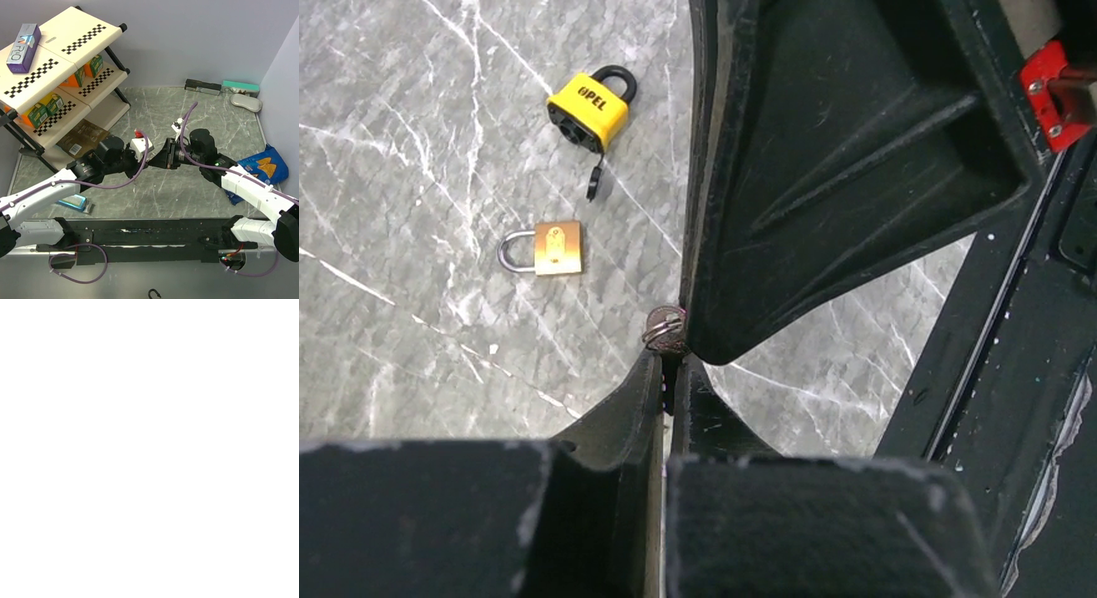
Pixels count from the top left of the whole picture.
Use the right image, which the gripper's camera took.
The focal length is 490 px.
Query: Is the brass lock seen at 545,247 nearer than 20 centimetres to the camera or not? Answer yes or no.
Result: no
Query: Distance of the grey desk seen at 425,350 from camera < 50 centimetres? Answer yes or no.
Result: yes
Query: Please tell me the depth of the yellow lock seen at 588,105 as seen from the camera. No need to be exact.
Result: 33 centimetres
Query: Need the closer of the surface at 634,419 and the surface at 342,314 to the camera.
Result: the surface at 634,419
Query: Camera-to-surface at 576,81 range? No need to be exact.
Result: 34 centimetres
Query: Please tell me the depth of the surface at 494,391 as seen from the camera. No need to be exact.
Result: 32 centimetres
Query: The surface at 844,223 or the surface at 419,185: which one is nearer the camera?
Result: the surface at 844,223
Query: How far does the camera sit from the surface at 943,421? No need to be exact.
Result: 33 centimetres
